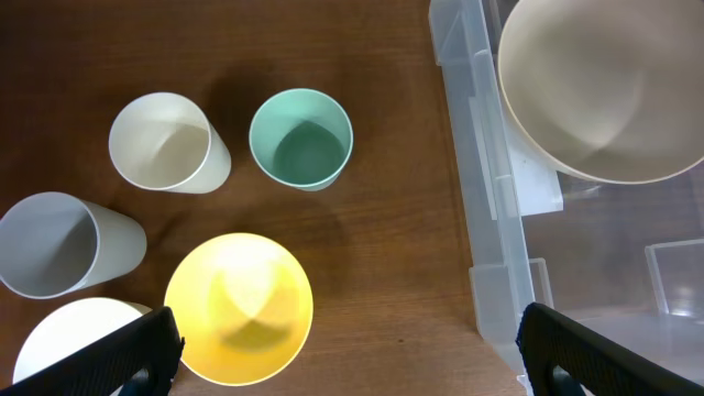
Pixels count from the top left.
The lateral correction needed for the yellow bowl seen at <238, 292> is to the left.
The lateral correction needed for the white cup seen at <169, 154> is to the left.
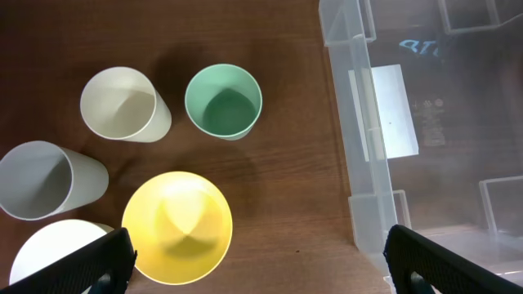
The lateral correction needed for the yellow bowl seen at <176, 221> is to the left.
The lateral correction needed for the green cup seen at <224, 92> is to the left.
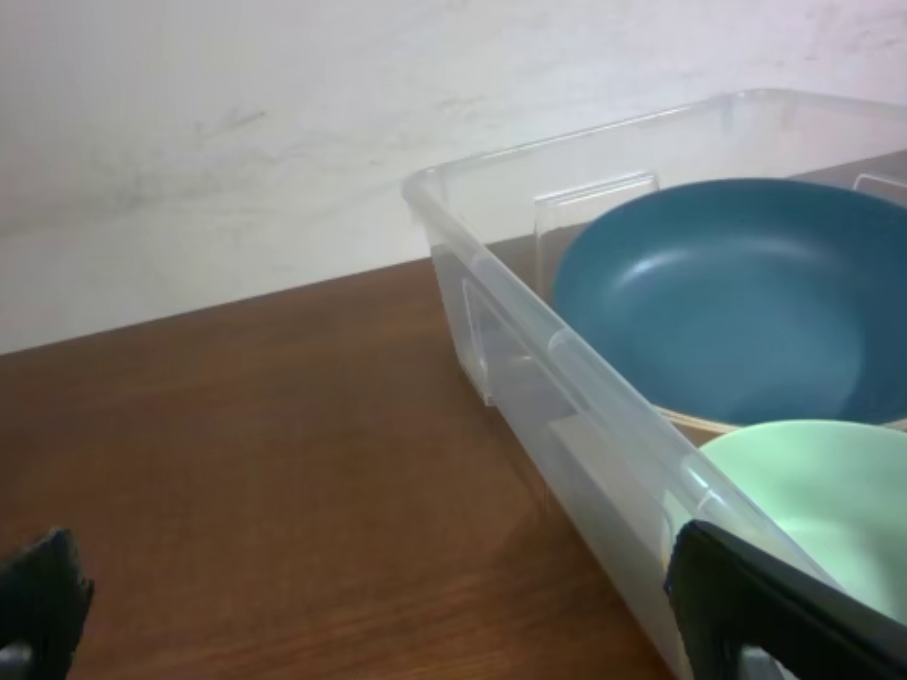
The lateral correction needed for the pale green bowl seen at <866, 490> is to the right.
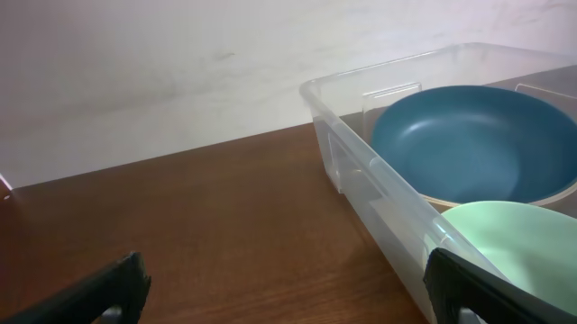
The lateral correction needed for the pale green bowl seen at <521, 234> is to the right.
